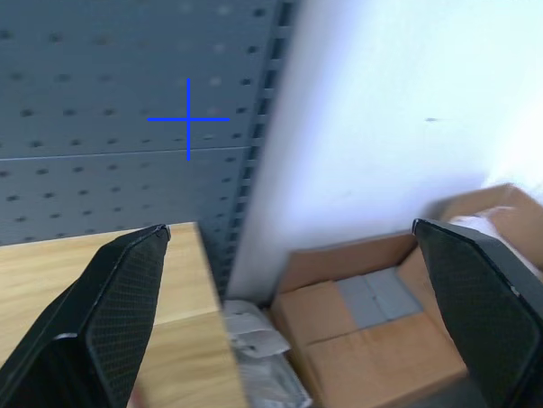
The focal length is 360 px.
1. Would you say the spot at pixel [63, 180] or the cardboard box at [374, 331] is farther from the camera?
Between the spot at pixel [63, 180] and the cardboard box at [374, 331], the object deeper in the scene is the cardboard box at [374, 331].
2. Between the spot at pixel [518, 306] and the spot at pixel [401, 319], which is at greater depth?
Between the spot at pixel [518, 306] and the spot at pixel [401, 319], the one lying at greater depth is the spot at pixel [401, 319].
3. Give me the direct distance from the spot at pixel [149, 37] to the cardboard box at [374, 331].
From the spot at pixel [149, 37] to the cardboard box at [374, 331] it is 77.0 cm.
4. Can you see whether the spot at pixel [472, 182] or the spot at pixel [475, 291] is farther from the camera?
Of the spot at pixel [472, 182] and the spot at pixel [475, 291], the one with the larger depth is the spot at pixel [472, 182].
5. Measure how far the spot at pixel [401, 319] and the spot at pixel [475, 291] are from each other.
The spot at pixel [475, 291] lies at a distance from the spot at pixel [401, 319] of about 84.1 cm.
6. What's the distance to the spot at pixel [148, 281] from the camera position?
The depth of the spot at pixel [148, 281] is 8.5 cm.
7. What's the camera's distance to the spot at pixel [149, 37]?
Looking through the camera, the spot at pixel [149, 37] is about 23.2 cm away.
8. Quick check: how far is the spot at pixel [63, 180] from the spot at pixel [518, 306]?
A string stretched from the spot at pixel [63, 180] to the spot at pixel [518, 306] would measure 33.3 cm.
